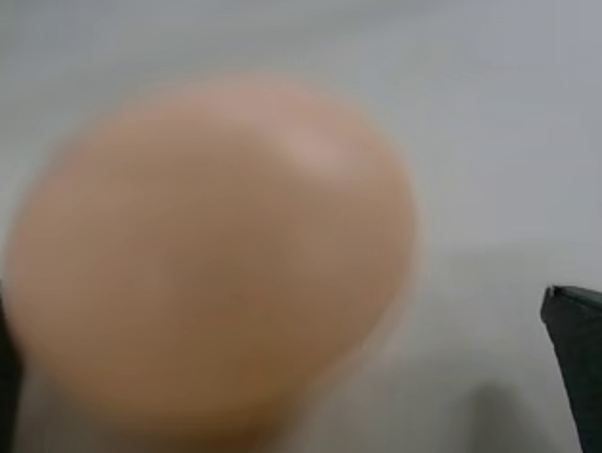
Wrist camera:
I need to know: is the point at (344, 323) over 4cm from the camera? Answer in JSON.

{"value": true}

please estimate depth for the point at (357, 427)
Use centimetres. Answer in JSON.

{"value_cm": 9.2}

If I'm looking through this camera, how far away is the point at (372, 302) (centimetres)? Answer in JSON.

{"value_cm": 9.3}

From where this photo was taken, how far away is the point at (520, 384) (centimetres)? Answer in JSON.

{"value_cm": 10.0}

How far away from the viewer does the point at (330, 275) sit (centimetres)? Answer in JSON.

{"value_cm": 9.0}

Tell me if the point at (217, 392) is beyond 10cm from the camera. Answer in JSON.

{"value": false}

